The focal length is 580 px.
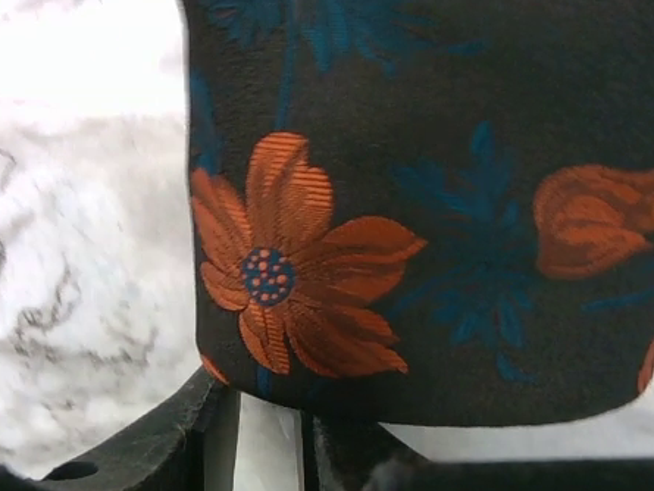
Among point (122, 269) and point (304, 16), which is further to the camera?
point (122, 269)

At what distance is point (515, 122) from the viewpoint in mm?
82

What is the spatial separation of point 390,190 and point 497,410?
0.039 meters

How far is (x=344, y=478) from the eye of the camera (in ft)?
0.220

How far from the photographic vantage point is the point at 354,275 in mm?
85

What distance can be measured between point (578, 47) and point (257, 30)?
4.5cm

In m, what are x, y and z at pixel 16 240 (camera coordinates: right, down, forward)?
(-0.093, -0.002, 0.166)

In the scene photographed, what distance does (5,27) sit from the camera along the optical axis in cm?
15.6

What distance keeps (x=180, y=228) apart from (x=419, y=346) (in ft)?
0.288

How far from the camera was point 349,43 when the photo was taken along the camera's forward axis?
0.082 metres

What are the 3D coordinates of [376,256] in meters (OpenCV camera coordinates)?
(0.007, 0.002, 0.084)

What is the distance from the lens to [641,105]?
8.5 cm

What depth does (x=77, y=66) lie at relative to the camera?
0.501 feet

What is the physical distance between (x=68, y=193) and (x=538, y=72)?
128 mm

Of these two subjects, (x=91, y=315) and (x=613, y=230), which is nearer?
(x=613, y=230)

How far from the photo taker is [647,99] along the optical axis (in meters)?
0.085

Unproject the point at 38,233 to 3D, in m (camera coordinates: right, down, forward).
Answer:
(-0.084, -0.004, 0.164)

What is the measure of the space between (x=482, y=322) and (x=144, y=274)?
0.338 ft

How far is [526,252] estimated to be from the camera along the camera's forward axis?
8.3 centimetres

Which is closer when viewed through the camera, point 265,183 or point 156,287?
point 265,183

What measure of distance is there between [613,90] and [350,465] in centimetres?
6.3
